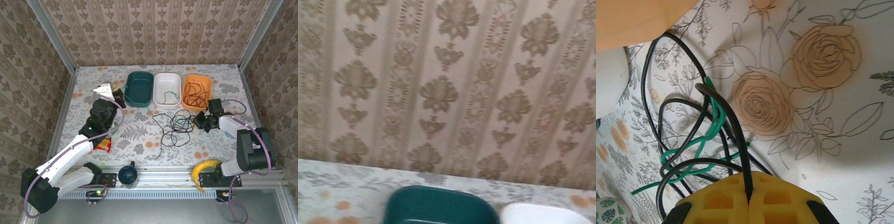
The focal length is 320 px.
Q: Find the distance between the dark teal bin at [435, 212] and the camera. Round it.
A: 0.48 m
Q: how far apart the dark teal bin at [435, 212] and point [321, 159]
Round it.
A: 0.25 m
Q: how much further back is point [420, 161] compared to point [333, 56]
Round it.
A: 0.11 m
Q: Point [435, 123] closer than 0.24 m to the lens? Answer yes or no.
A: no
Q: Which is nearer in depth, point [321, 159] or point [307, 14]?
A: point [307, 14]
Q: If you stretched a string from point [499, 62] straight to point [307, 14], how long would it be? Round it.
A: 0.30 m
